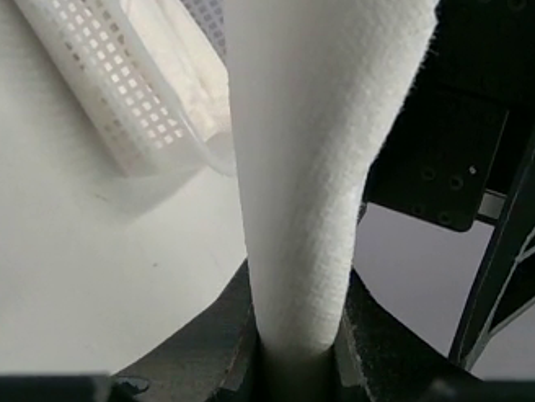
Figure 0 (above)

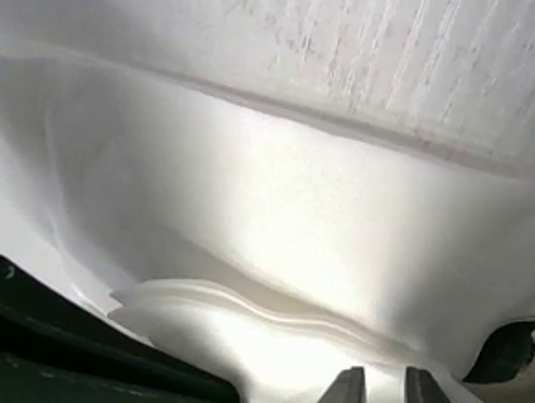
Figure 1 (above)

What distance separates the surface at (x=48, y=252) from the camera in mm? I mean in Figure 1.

255 millimetres

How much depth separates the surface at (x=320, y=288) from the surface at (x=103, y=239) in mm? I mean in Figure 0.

443 millimetres

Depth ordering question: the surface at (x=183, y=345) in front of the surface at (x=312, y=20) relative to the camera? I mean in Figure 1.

no

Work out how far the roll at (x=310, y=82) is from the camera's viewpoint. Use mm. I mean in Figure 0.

71 millimetres

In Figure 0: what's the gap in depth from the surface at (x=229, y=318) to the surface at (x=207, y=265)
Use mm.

546 millimetres

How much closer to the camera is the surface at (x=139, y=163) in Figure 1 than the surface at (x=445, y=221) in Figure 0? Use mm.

37 millimetres

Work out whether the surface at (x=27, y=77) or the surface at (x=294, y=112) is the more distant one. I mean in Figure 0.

the surface at (x=27, y=77)

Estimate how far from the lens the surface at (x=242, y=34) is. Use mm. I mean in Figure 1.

142 millimetres

